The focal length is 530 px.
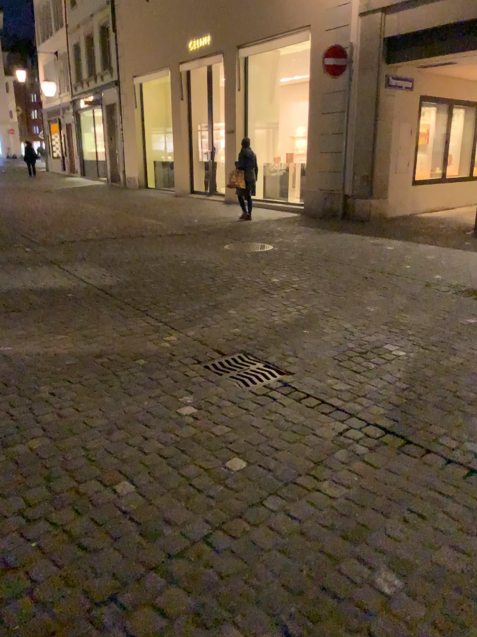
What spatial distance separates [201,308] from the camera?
4578mm

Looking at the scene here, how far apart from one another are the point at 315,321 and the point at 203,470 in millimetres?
2203

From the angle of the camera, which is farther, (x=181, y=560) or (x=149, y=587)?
(x=181, y=560)

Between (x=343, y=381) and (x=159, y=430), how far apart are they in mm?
1190

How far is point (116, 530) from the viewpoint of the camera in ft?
6.15

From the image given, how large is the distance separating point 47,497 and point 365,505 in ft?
4.06

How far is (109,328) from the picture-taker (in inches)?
161

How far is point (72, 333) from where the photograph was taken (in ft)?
13.0

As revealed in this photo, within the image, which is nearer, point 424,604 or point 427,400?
point 424,604

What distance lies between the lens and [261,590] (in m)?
1.62

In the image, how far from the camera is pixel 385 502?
205 centimetres

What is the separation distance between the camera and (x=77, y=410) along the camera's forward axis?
9.13 ft

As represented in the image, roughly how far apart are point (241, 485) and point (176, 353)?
5.23ft

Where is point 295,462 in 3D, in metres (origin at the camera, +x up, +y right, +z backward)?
(-0.67, 0.26, -2.32)

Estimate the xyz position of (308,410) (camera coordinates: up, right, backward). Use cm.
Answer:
(-53, 38, -282)

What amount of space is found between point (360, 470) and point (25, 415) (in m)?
1.70

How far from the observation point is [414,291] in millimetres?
4961

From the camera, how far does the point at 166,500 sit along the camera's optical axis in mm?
2049

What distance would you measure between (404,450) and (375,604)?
0.97 metres

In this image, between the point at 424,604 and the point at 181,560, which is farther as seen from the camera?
the point at 181,560

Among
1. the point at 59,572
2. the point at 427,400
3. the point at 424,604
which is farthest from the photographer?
the point at 427,400

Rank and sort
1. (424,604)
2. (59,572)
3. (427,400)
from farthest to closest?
(427,400) > (59,572) > (424,604)

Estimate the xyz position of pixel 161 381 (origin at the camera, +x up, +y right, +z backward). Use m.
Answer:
(-0.42, -0.46, -3.19)
